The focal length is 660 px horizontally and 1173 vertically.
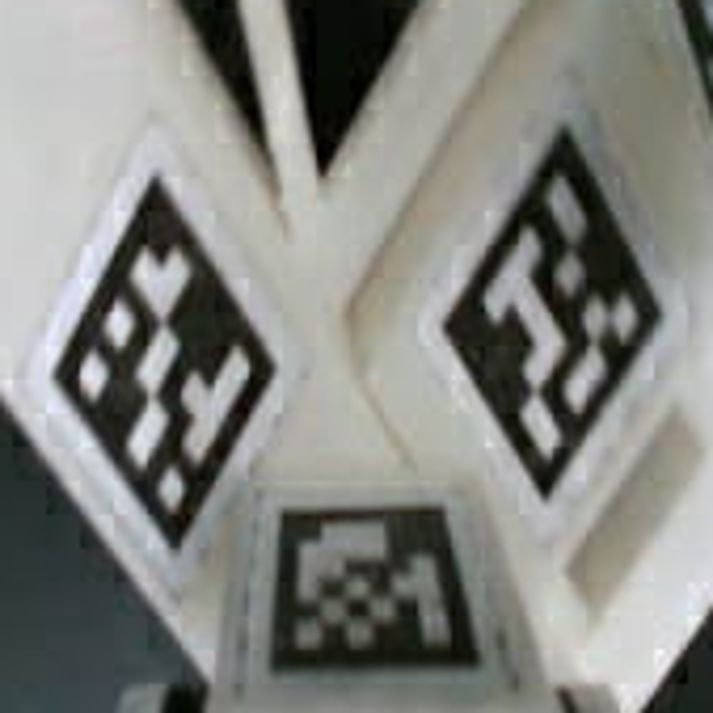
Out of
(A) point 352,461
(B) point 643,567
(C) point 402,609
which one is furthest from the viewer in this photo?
(B) point 643,567

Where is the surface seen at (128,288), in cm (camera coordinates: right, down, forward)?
(-2.8, -0.5, 8.1)

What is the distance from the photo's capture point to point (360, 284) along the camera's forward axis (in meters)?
0.092

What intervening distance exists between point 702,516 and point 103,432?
151mm

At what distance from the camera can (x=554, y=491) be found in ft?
0.296

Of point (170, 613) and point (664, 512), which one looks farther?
point (664, 512)

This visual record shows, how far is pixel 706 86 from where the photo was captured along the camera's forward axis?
0.076 metres

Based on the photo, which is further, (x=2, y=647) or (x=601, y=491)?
(x=2, y=647)

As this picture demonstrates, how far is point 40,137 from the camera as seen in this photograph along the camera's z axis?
7.6 centimetres

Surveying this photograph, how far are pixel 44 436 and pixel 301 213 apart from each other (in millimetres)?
37

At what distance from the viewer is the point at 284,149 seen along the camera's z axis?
88 millimetres

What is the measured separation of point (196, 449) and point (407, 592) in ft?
0.103

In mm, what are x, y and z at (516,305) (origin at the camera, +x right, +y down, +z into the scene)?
(20, -4, 86)

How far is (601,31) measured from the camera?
80mm

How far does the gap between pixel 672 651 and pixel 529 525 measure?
110 millimetres

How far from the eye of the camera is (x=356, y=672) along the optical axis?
0.061 meters

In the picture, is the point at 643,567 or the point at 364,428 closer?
the point at 364,428

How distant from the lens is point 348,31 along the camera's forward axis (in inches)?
6.80

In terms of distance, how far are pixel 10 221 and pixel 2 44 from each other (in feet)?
0.038

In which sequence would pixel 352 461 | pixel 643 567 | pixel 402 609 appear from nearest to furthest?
pixel 402 609 → pixel 352 461 → pixel 643 567

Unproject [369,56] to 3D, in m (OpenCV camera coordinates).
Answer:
(0.003, -0.044, 0.174)

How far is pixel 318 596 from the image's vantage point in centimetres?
6.8

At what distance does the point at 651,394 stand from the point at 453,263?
28 mm
